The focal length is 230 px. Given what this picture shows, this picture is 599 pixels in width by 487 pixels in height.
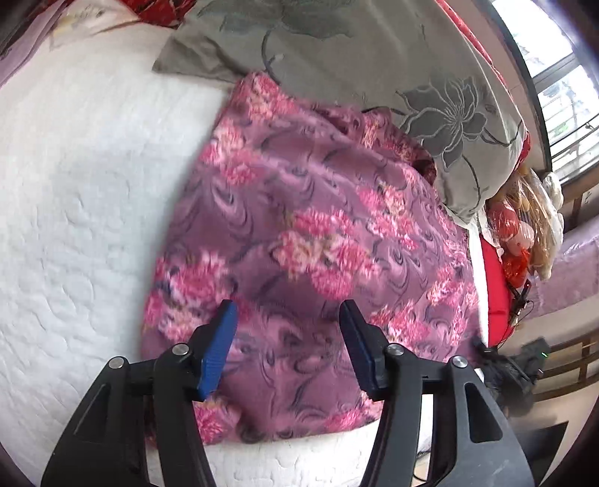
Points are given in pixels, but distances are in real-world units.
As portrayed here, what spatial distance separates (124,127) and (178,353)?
168mm

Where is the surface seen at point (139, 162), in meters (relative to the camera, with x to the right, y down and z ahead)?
(-0.105, -0.057, 0.129)

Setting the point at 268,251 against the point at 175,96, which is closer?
the point at 268,251

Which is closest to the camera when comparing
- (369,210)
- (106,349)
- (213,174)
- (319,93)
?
(106,349)

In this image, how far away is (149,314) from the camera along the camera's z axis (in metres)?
0.098

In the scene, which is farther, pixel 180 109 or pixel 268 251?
pixel 180 109

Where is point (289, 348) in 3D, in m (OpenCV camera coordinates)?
(0.000, 0.058, 0.122)

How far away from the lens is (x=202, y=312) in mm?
111

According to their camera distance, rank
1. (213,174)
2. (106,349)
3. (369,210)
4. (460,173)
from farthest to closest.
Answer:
(460,173), (369,210), (213,174), (106,349)

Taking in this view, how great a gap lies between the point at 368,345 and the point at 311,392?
6.1cm

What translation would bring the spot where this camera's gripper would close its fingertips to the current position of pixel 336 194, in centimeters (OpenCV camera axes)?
(3.4, -7.1, 3.1)

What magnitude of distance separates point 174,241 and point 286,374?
9.7 centimetres

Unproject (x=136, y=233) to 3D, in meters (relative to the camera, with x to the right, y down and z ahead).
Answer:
(-0.093, -0.007, 0.117)

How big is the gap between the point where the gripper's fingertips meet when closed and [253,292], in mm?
22

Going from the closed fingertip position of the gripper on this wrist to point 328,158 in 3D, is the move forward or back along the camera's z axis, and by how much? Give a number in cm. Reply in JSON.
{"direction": "forward", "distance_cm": 5.2}

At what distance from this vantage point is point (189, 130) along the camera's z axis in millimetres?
157

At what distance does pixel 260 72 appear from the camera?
0.588ft

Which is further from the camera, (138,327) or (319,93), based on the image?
(319,93)

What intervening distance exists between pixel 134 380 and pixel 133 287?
66 mm

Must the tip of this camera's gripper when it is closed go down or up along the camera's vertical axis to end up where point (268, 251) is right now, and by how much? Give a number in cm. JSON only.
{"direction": "up", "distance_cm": 3.1}

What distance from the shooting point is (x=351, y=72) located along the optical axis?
0.650ft

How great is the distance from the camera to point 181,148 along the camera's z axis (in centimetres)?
14.9

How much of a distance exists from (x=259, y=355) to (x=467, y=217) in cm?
54.6

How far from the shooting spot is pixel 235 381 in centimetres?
10.2

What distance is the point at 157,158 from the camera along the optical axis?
0.137 meters

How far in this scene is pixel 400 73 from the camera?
0.650 ft

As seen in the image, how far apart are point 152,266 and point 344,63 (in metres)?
0.264
